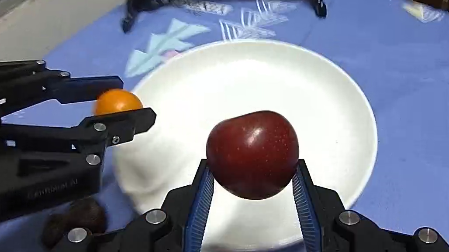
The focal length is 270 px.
How wide must the gripper open to fit around the plum near (252,149) in millimeters? Format: JSON
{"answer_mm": 38}
